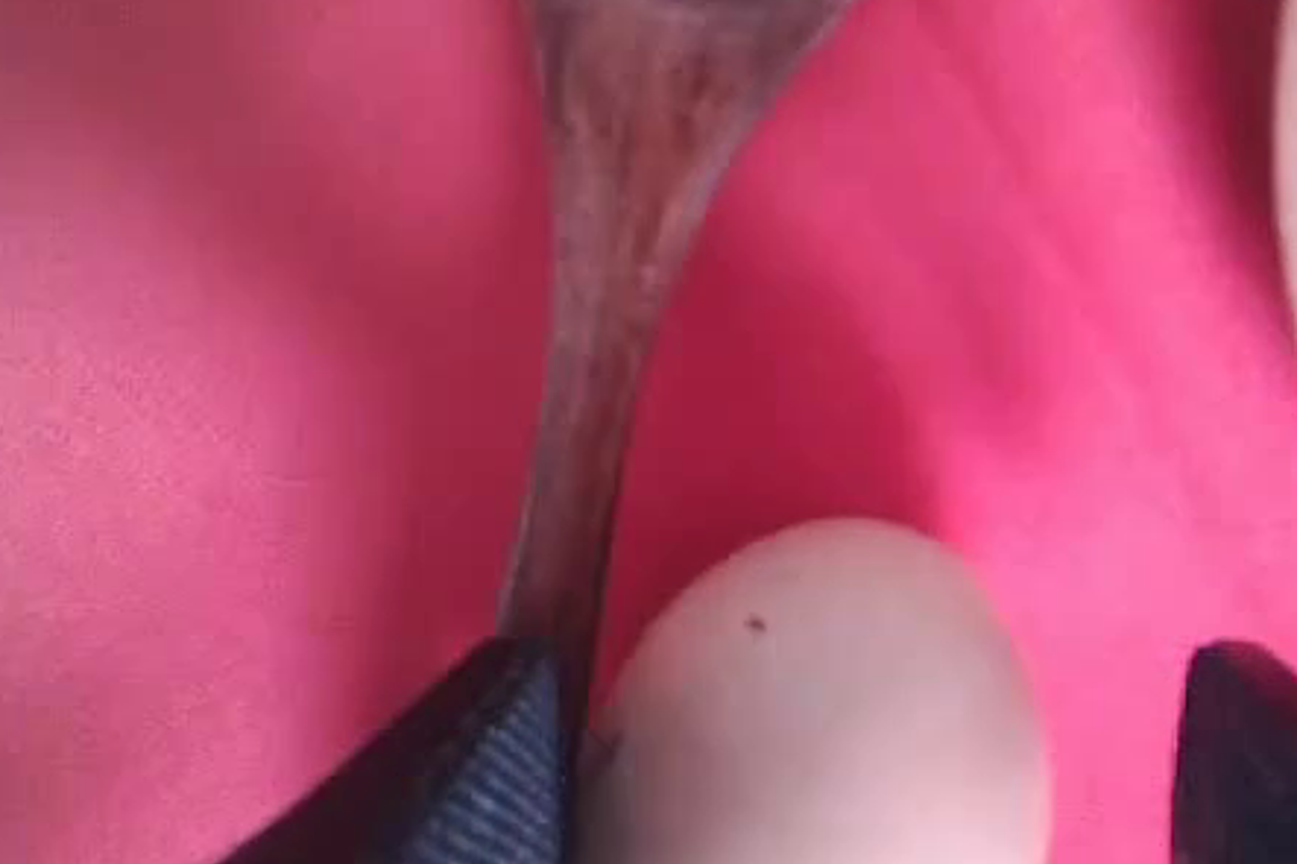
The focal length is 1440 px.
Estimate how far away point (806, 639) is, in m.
0.114
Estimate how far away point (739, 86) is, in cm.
12.1
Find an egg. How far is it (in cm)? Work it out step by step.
Pixel: (815, 824)
Edges: (581, 811), (1049, 811)
Size in the image = 1049 − 581 = 468 px
Real size ≈ 3.8 cm
Distance = focal length × real size / size in the image = 1440 × 3.8 / 468 = 11.7 cm
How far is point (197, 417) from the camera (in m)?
0.135
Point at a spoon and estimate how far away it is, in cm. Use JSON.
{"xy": [639, 139], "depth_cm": 12.1}
